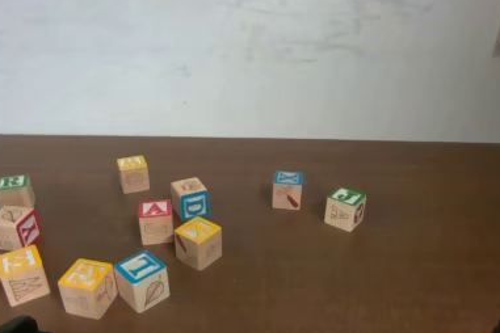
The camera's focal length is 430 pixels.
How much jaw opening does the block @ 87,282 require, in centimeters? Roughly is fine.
4 centimeters
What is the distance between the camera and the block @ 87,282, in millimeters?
314 millimeters
